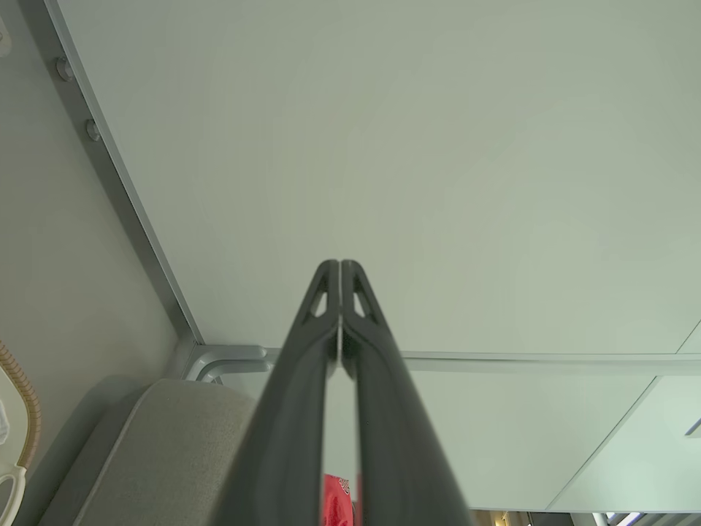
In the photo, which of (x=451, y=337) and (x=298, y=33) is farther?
(x=451, y=337)

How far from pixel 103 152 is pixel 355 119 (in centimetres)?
48.8

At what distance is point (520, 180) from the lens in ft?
1.888

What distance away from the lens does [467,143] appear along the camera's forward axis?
54.3 cm

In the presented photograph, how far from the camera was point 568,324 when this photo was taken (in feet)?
2.547

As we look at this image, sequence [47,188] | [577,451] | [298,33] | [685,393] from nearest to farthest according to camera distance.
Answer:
1. [298,33]
2. [47,188]
3. [685,393]
4. [577,451]

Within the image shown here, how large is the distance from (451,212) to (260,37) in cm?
40.1

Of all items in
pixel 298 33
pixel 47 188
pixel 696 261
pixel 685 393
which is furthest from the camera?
pixel 685 393

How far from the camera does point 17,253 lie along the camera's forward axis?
0.471 meters

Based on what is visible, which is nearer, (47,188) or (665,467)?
(47,188)

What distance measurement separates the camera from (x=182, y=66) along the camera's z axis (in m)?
0.487

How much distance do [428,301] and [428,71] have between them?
0.442m

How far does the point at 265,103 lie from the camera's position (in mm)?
518

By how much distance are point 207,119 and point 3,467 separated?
19.81 inches

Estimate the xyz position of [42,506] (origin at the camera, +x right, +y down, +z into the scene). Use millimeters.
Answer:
(-471, 377, 502)

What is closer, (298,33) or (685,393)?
(298,33)

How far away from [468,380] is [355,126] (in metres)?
0.666

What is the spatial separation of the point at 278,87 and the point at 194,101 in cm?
13.4

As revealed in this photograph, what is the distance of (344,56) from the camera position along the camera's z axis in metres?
0.475

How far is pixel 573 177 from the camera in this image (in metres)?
0.564

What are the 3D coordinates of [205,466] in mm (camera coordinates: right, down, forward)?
(-217, 306, 524)

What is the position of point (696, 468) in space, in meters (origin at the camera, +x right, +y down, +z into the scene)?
(1.055, 0.629, 1.093)

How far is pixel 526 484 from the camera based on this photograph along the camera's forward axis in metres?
1.225
